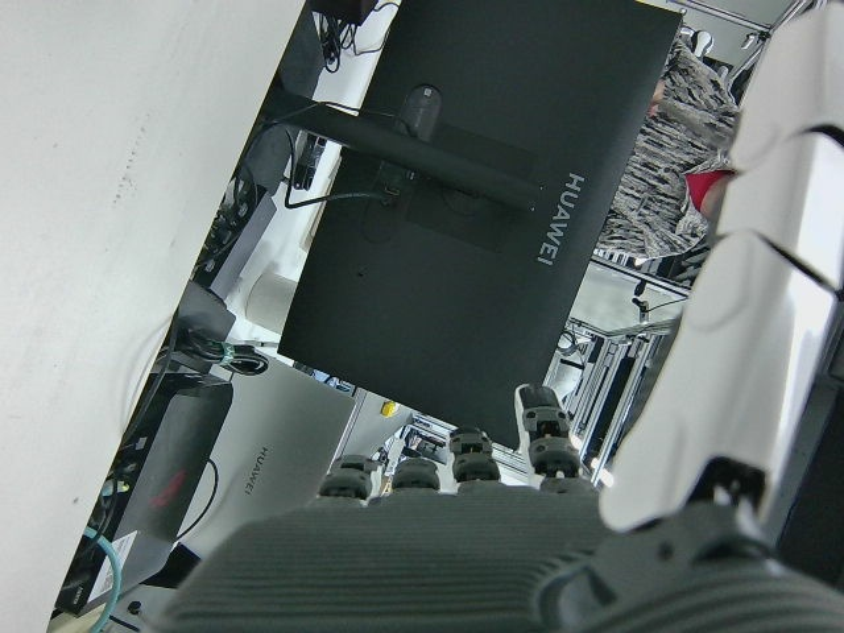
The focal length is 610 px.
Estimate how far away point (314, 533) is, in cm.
9.7
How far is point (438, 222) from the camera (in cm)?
71.0
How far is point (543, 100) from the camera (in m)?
0.695
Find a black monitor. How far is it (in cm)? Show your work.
Location: (435, 296)
Endpoints: (372, 145), (598, 232)
Size in the image = √((598 − 372)² + (232 − 145)²) = 242 px
Physical size ≈ 27.0 cm
Depth = focal length × physical size / size in the image = 610 × 27.0 / 242 = 68.1 cm
